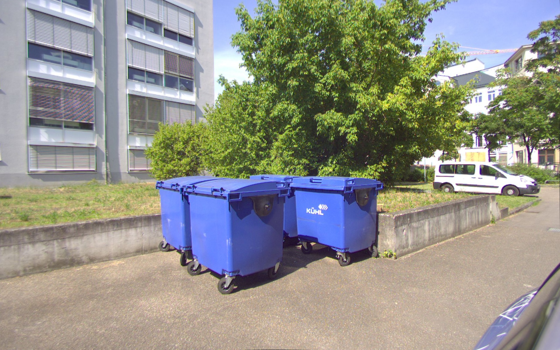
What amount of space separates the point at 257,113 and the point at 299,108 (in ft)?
5.28

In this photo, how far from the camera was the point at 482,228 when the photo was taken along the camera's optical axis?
23.8 feet

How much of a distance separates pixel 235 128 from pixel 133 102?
11.0 metres

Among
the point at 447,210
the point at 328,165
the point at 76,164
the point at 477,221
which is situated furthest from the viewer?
the point at 76,164

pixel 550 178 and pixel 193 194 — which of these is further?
pixel 550 178

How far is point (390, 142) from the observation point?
374 inches

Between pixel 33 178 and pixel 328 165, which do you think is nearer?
pixel 328 165

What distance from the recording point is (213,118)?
10360 mm

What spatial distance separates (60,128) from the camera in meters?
14.5

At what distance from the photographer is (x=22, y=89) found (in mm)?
13399

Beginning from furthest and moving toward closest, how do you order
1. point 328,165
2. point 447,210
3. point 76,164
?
point 76,164, point 328,165, point 447,210

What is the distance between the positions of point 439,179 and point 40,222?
18709 millimetres

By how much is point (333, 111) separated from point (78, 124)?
13.7m

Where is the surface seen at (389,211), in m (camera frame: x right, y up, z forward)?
(2.05, -0.69, 5.24)

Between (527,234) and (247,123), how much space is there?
26.5ft

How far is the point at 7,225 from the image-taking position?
4517mm

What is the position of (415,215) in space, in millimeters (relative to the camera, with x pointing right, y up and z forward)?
(2475, -750, 5150)

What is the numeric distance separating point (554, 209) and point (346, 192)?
36.4 ft

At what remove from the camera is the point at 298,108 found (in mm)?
8244

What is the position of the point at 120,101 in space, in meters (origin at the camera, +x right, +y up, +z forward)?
(-8.83, 3.86, 16.41)

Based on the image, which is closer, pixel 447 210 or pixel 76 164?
pixel 447 210

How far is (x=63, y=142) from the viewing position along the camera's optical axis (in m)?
14.4

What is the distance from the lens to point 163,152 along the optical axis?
1371cm
